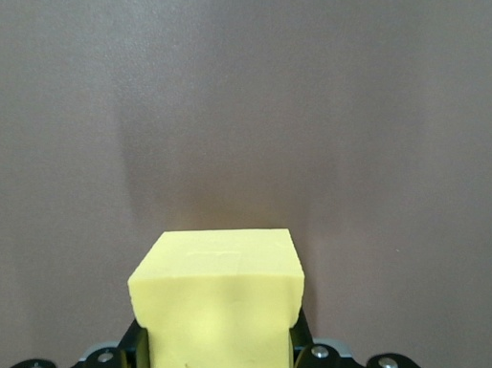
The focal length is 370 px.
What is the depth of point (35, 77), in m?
0.174
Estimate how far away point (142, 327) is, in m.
0.132
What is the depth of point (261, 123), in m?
0.181
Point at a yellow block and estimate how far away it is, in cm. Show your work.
Pixel: (215, 294)
Edges: (137, 320), (295, 320)
Span in the image = 295 − 137 = 158 px
Actual span ≈ 5.5 cm
Depth = focal length × actual span ÷ span in the image = 370 × 5.5 ÷ 158 = 12.9 cm
